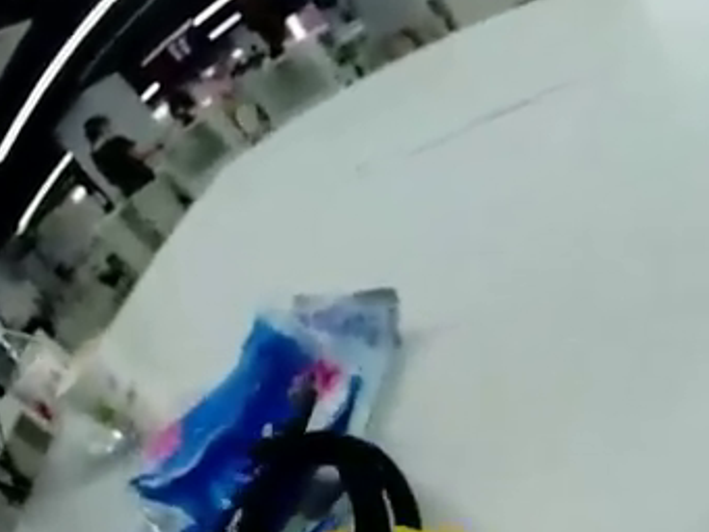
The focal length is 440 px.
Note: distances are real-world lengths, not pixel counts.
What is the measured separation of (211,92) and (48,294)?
9.052 ft

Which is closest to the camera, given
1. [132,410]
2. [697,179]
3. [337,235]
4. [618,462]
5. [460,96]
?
[618,462]

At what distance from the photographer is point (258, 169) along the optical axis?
818 millimetres

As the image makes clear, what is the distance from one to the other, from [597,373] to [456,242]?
142 mm

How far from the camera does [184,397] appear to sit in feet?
1.119

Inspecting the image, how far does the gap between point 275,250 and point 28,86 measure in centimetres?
458.2

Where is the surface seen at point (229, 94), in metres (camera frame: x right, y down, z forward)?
(-0.893, -1.263, 2.949)

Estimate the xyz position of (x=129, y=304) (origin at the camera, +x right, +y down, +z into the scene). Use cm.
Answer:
(-39.1, 5.8, 69.7)

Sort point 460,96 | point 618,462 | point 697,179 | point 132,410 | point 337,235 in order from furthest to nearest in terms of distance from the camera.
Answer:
point 460,96, point 337,235, point 132,410, point 697,179, point 618,462

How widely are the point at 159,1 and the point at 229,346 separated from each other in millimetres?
4659

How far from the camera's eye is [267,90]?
252.3cm

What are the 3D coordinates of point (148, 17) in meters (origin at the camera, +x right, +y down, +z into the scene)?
(-2.044, -2.578, 3.603)

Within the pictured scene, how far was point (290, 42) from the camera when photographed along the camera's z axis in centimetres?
239.2

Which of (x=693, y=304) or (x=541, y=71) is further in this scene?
(x=541, y=71)

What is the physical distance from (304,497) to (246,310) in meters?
0.231

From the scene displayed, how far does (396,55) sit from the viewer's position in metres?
2.644

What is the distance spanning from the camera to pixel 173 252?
0.754 metres

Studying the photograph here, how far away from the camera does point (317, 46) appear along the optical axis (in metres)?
2.330

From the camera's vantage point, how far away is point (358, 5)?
239.3 cm

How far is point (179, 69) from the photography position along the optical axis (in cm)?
302.5

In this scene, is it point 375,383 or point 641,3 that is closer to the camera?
point 375,383

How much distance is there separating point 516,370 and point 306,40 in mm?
2556

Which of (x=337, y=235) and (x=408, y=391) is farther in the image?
(x=337, y=235)
